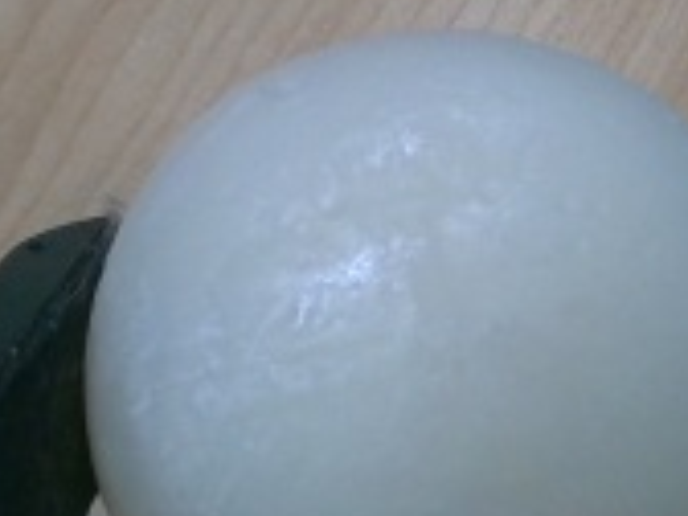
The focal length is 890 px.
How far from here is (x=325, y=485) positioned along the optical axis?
0.215 feet

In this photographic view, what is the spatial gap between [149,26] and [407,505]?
0.331 feet

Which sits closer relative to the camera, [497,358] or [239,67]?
[497,358]

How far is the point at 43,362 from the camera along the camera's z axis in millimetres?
75

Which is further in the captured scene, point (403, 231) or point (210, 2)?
point (210, 2)

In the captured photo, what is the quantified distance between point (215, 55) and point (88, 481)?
0.076 m

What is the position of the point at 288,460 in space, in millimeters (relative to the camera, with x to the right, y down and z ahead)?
(-4, 15, 66)

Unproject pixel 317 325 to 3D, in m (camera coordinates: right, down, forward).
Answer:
(-0.002, 0.005, 0.068)

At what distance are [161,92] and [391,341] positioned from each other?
0.084 metres

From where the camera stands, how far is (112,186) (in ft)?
0.433

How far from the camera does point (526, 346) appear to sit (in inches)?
2.63

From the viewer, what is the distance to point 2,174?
0.435 feet

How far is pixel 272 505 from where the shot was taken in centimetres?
6.6

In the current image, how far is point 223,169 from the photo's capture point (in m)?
0.077

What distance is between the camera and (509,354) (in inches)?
2.62

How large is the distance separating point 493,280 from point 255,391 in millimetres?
20

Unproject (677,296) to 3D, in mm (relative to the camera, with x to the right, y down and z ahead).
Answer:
(26, 3, 70)

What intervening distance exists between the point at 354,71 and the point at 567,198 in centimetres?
2.3

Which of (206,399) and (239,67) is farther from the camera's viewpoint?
(239,67)

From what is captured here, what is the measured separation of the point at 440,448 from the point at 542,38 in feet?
0.304

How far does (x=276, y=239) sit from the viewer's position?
7.1cm
